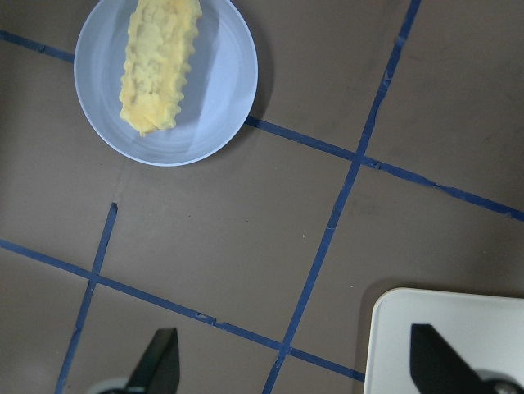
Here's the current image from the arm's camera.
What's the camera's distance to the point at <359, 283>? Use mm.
437 millimetres.
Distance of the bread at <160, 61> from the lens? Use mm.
379 millimetres.
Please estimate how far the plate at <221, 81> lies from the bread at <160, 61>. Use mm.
70 millimetres.
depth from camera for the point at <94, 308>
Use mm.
464 millimetres.
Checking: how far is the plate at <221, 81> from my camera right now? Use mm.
421 millimetres.
